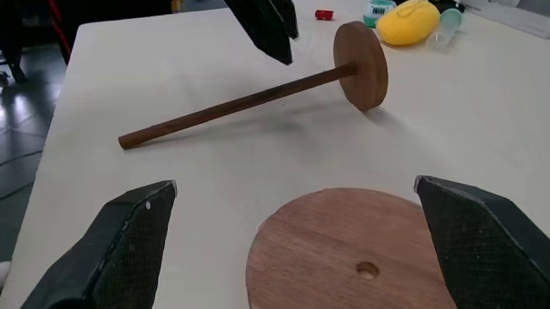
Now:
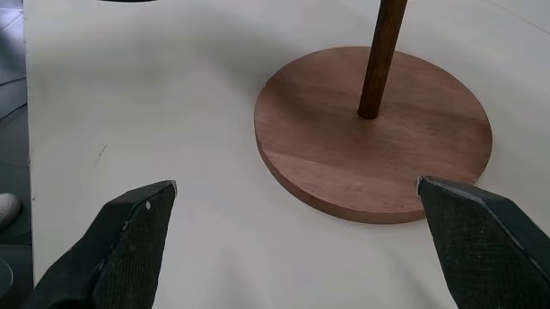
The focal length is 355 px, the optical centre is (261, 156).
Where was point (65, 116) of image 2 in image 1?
[62, 228]
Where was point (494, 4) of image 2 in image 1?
[509, 155]
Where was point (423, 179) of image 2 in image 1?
on the gripper
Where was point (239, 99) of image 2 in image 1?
[236, 233]
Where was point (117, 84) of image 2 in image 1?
hidden
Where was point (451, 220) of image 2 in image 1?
on the gripper
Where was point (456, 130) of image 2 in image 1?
hidden
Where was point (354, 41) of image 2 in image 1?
[363, 181]
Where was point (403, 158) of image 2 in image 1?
out of view
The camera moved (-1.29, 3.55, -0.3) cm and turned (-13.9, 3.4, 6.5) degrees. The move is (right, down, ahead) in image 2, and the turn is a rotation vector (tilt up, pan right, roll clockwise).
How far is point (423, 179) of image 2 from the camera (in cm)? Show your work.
Match in image 1: it moves with the camera, so can't triangulate
Depth by eye: about 10.1 cm
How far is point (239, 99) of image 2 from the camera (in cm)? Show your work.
Match in image 1: (236, 233)
Lens distortion: small
Without the rotation = (236, 233) rotated by (13.9, -3.4, -6.5) degrees = (219, 149)
Parallax in y = 149 - 99 = 50 px
Pixels from centre = 149 - 156 = -7 px
Depth = (focal length * move down - pixels from centre * move ahead) / parallax = (355 * 3.55 - (-7) * (-0.3)) / 50 = (1260.25 - 2.1) / 50 = 1258.15 / 50 = 25.2 cm
